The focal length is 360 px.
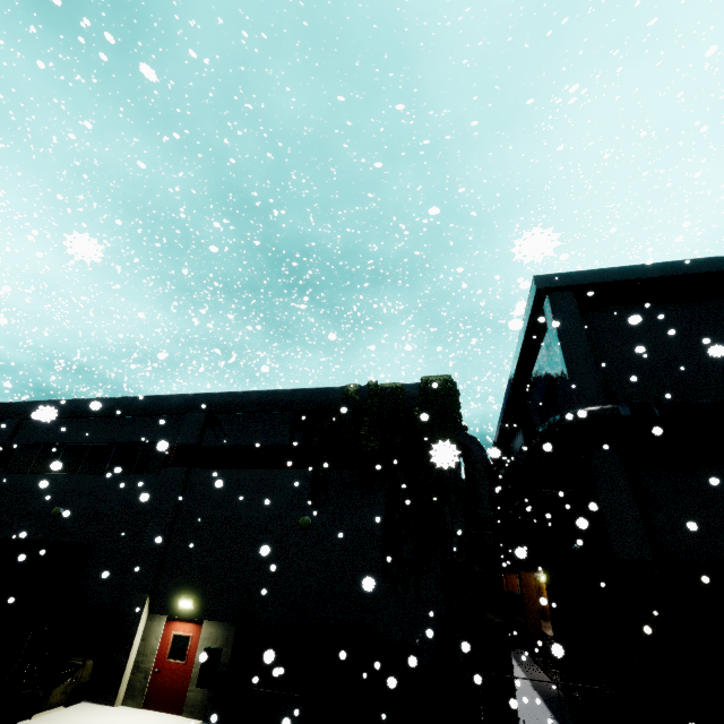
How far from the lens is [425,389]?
565 inches

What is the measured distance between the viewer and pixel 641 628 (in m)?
9.59

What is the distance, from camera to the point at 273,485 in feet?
46.1

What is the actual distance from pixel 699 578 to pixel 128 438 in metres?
21.6

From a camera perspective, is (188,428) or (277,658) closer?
(277,658)

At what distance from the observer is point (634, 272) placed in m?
14.6

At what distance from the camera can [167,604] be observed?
12734mm

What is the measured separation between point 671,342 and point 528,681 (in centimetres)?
1825

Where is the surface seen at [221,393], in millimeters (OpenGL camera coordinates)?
(-6480, -1431, -16656)

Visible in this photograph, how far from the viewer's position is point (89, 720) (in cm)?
1038

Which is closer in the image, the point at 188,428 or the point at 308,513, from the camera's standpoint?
the point at 308,513

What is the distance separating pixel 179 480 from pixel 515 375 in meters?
18.5

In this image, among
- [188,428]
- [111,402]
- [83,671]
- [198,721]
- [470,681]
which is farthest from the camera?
[111,402]

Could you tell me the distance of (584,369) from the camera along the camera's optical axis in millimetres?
13438

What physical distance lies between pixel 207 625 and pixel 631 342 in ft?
60.5

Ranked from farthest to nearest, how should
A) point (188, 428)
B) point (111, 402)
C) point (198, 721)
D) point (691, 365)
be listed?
point (111, 402)
point (188, 428)
point (691, 365)
point (198, 721)

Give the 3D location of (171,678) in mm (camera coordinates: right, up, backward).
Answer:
(-6121, -10154, -11625)

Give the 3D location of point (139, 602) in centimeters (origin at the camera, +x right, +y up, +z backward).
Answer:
(-785, -849, -1279)

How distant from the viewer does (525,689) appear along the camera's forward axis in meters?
17.2

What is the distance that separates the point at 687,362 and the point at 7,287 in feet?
70.9

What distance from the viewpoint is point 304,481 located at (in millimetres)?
13859

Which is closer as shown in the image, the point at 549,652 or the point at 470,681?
the point at 470,681

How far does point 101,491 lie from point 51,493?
2675 mm
